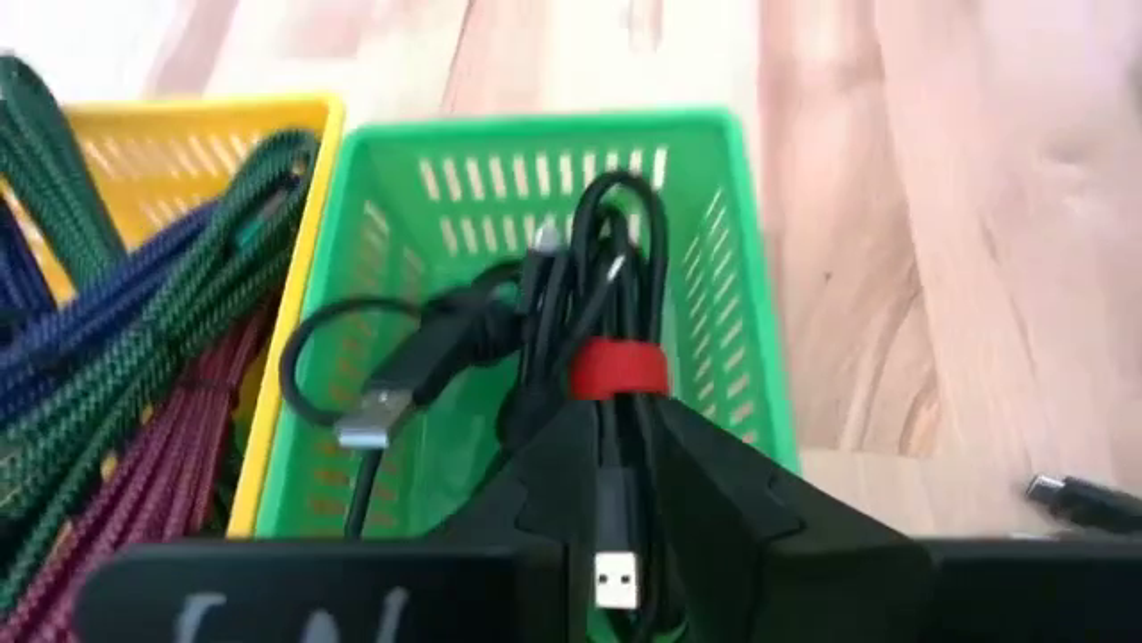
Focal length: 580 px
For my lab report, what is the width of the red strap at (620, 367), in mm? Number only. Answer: 14
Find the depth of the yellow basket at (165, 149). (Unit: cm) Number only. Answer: 18.4
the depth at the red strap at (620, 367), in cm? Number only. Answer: 15.3
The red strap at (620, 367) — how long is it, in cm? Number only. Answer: 2.6
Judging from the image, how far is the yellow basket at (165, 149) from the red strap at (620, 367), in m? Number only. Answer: 0.162
